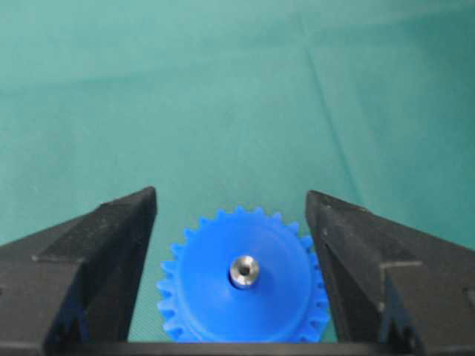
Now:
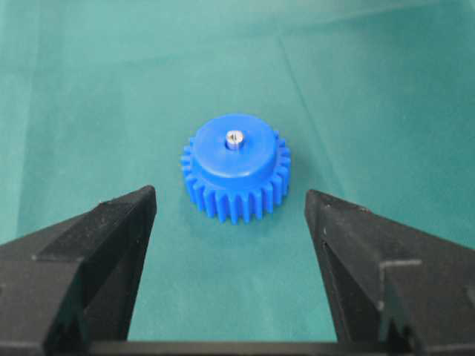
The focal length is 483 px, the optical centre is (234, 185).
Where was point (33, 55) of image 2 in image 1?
out of view
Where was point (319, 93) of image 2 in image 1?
[367, 147]
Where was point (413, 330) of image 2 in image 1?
on the gripper
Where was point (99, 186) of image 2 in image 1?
hidden
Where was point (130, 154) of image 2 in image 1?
hidden
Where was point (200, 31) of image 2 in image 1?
[191, 34]
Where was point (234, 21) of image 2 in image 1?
[241, 19]
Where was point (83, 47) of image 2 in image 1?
[22, 56]
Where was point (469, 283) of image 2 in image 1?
on the gripper
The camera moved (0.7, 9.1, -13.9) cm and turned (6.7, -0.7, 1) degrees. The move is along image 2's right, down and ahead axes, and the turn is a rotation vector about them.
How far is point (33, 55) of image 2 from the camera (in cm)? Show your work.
In image 1: out of view, so can't triangulate
Estimated depth ≈ 48.1 cm
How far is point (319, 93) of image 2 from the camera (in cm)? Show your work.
In image 1: (367, 147)
Lens distortion: small
Without the rotation = (367, 147) rotated by (-6.7, 0.7, -1) degrees = (373, 201)
Disparity in y = 201 - 93 = 108 px
Pixels from centre = 201 - 185 = 16 px
Depth = (focal length * move down - pixels from centre * move ahead) / disparity = (483 * 9.1 - 16 * (-13.9)) / 108 = (4395.3 - (-222.4)) / 108 = 4617.7 / 108 = 42.8 cm
